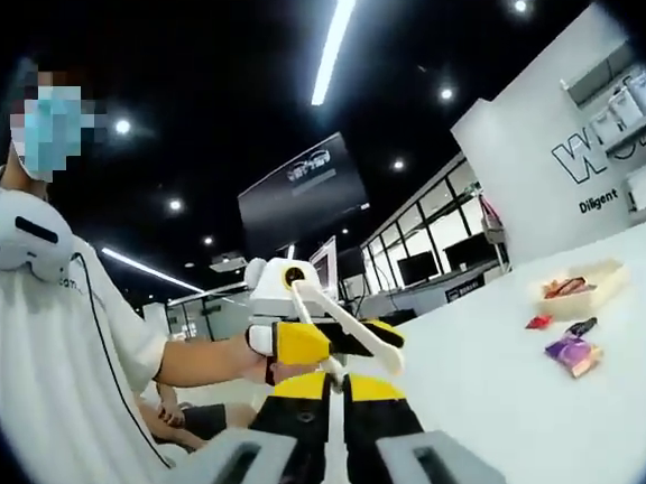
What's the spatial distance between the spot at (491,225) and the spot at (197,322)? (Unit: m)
5.52 m
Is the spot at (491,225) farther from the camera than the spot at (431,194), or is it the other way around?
The spot at (431,194)
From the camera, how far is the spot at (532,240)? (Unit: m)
1.76 m
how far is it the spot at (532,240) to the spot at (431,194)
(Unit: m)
2.28 m
